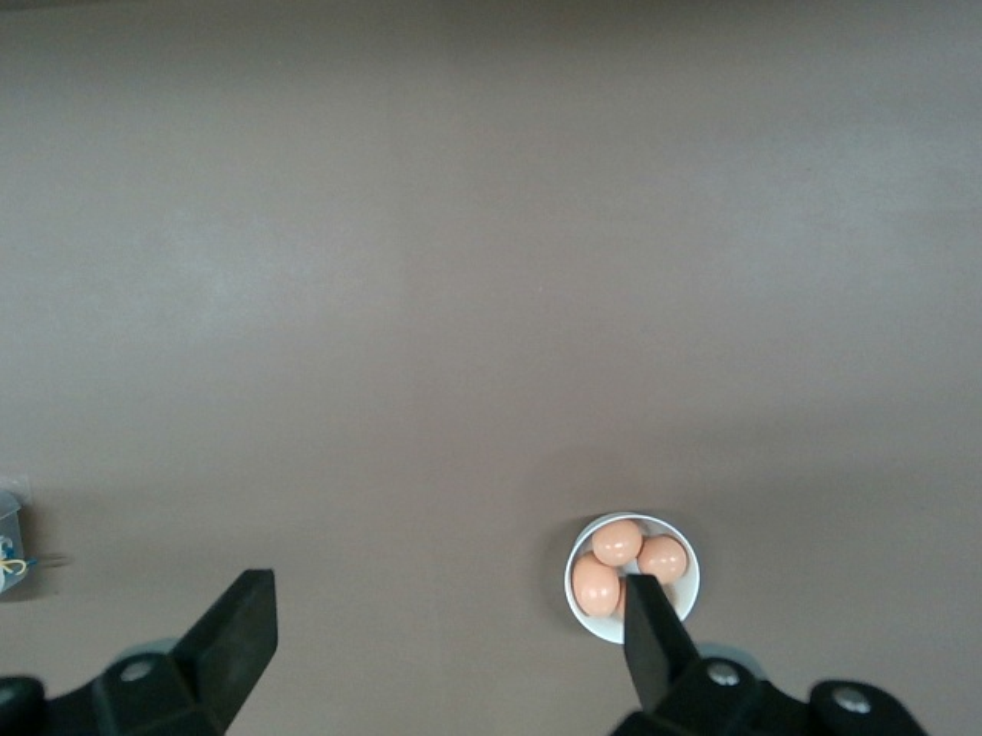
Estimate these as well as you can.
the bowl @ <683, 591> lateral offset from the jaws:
18.3 cm to the right
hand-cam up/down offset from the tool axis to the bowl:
17.9 cm down
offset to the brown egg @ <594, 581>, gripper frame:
10.2 cm to the right, 16.7 cm down, 33.9 cm forward
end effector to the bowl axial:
34.4 cm
